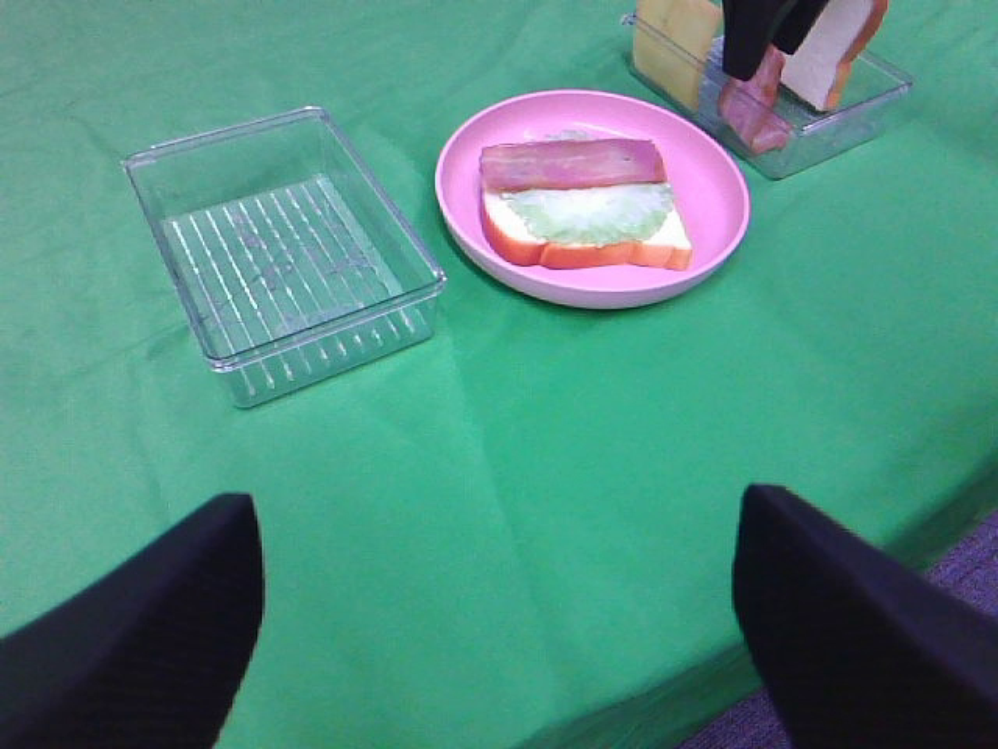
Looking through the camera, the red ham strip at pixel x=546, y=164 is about 0.530 meters away.
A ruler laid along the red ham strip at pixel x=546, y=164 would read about 0.126 meters.
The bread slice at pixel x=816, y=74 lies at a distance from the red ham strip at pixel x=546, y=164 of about 0.261 meters.
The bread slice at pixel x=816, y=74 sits 0.626 meters from the camera.
